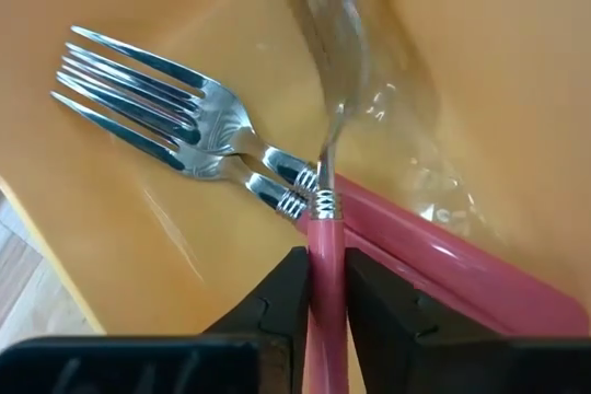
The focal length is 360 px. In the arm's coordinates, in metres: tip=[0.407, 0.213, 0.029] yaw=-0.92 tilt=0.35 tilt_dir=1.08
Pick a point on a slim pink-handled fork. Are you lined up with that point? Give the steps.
Slim pink-handled fork: pixel (290, 205)
Where the gripper would land: (327, 262)
Error right in the image ≈ -0.013 m
Error up in the image ≈ 0.017 m
Image right, in the arm's axes = (cos(yaw), sin(yaw)) = (cos(-0.92), sin(-0.92)) = (0.606, -0.796)
Image up, in the arm's axes = (-sin(yaw), cos(yaw)) = (0.796, 0.606)
Move = error right * image right + error up * image up = -0.013 * (0.606, -0.796) + 0.017 * (0.796, 0.606) = (0.006, 0.021) m
New position = tip + move = (0.407, 0.213) + (0.006, 0.021) = (0.413, 0.234) m
Distance to move = sqrt(0.006^2 + 0.021^2) = 0.022 m
Lined up (within 0.02 m)? 0.022 >= 0.02, so no
